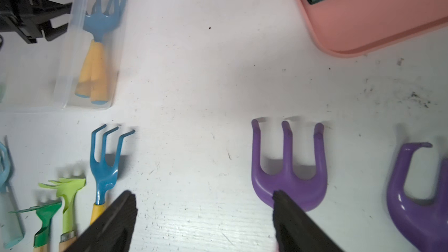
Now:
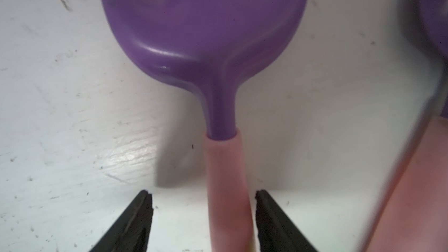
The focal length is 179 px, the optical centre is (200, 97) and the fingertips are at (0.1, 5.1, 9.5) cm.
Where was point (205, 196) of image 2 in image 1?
out of view
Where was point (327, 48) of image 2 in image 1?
[344, 211]
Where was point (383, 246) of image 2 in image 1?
out of view
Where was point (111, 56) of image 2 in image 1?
[240, 180]
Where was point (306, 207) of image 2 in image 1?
out of view
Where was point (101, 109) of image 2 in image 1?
[230, 200]
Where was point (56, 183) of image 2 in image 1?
[199, 228]
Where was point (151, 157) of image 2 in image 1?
[246, 233]
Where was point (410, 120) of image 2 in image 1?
out of view
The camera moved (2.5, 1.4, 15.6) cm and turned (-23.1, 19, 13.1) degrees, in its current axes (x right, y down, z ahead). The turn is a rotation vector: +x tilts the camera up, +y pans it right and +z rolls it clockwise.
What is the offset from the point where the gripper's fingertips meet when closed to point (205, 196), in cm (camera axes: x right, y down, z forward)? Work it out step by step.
Match in image 1: out of view, so can't triangulate
Estimated depth ≈ 10.8 cm
Right of the camera ≈ 0.3 cm
Down from the camera ≈ 5.5 cm
From the fingertips = (right, down, depth) − fingertips = (0.3, 5.5, 10.8) − (0.1, 5.1, 9.5) = (0.2, 0.4, 1.3) cm
Would closing now pinch that exact spot? maybe
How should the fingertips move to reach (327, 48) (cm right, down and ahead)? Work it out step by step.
Match in image 1: (344, 211)
Lens distortion: small
Without the rotation = (344, 211) rotated by (23.1, -19, -13.1) degrees = (263, 97)
Parallax in x = 263 − 327 = -64 px
Pixels from centre = 263 − 200 = 63 px
Depth = (focal length × move right − pixels from centre × move ahead) ÷ parallax = (179 × 2.5 − 63 × 15.6) ÷ (-64) = (447.5 − 982.8) ÷ (-64) = -535.3 ÷ (-64) = 8.4 cm
Right of the camera ≈ 6.0 cm
Down from the camera ≈ -2.1 cm
From the fingertips = (right, down, depth) − fingertips = (6.0, -2.1, 8.4) − (0.1, 5.1, 9.5) = (5.9, -7.2, -1.1) cm
Would closing now pinch that exact spot? no
